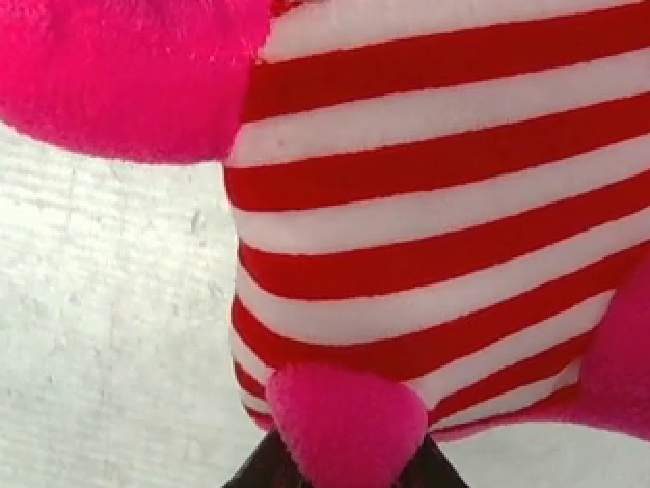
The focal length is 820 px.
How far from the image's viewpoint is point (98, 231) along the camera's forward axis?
0.256 metres

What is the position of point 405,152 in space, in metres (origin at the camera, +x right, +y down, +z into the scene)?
(0.010, -0.011, 0.101)

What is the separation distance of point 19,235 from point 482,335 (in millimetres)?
188

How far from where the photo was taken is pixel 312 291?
0.107m

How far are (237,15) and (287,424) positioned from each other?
0.053m

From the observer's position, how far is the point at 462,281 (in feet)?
0.348

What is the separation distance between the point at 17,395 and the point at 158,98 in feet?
0.663

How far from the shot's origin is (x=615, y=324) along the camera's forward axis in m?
0.115

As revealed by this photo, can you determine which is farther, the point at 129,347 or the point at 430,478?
the point at 129,347

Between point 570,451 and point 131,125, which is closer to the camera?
point 131,125

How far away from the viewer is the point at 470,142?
101mm

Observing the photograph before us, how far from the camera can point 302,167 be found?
102 mm

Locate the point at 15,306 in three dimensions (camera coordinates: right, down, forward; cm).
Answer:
(-9.9, 2.0, 26.3)

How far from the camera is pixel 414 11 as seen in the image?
9.6 centimetres

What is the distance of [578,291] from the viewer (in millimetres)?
113

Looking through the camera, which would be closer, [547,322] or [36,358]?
[547,322]

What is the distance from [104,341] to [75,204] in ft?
0.148

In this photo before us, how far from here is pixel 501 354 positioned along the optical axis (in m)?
0.112

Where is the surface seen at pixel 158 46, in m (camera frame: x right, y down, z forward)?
(-0.019, -0.022, 0.097)

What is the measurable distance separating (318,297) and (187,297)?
160mm

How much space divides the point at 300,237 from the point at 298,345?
16 mm
